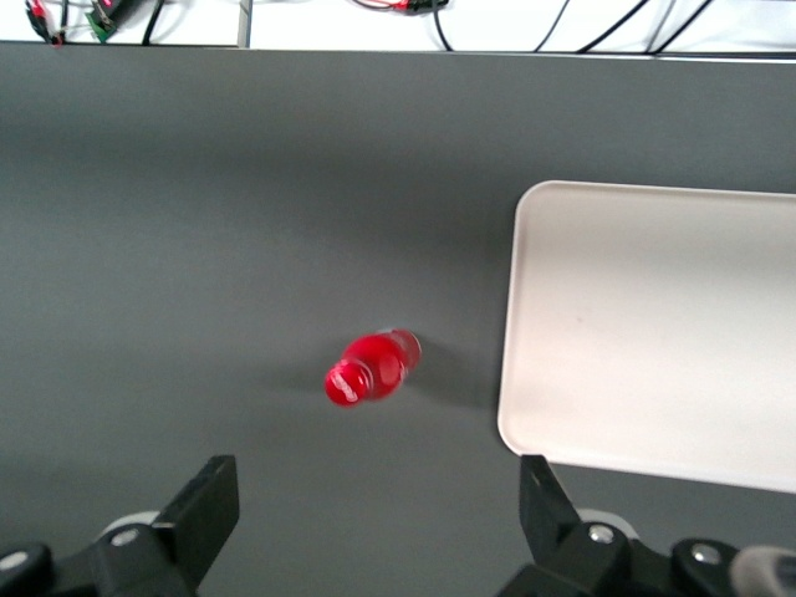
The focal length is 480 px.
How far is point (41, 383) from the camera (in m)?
0.525
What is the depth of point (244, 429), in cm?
49.4
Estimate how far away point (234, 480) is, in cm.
14.0
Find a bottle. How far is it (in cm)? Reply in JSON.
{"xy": [371, 367], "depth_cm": 32.7}
